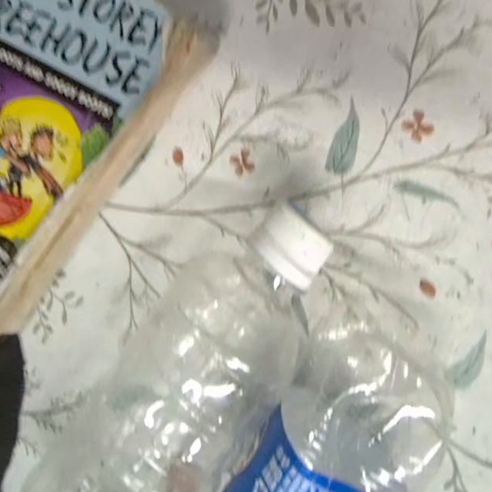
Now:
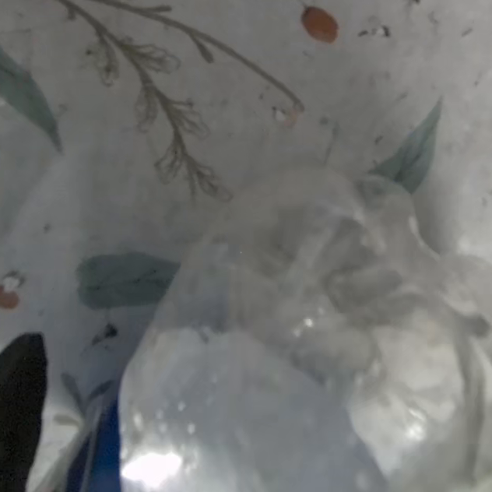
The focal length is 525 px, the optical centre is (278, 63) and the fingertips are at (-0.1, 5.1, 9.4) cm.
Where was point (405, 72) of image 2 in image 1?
[468, 316]
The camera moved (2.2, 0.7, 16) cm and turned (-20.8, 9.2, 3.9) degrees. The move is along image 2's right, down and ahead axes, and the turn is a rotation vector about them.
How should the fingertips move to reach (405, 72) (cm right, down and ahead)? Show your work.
In image 1: (468, 316)
Lens distortion: small
Corrected for the turn = (468, 316) rotated by (20.8, -9.2, -3.9) degrees = (372, 94)
Shift in x = 372 - 405 = -33 px
Pixels from centre = 372 - 278 = 94 px
Depth = (focal length * move right - pixels from centre * move ahead) / shift = (525 * 2.2 - 94 * 16) / (-33) = (1155 - 1504) / (-33) = -349 / (-33) = 10.6 cm
Right of the camera = (x - centre x) * depth / focal length = (405 - 278) * 10.6 / 525 = 2.6 cm
Down from the camera = (y - centre y) * depth / focal length = (72 - 63) * 10.6 / 525 = 0.2 cm
From the fingertips = (right, down, depth) - fingertips = (2.6, 0.2, 10.6) - (-0.1, 5.1, 9.4) = (2.7, -4.9, 1.2) cm
Is that point where the fingertips would close? no
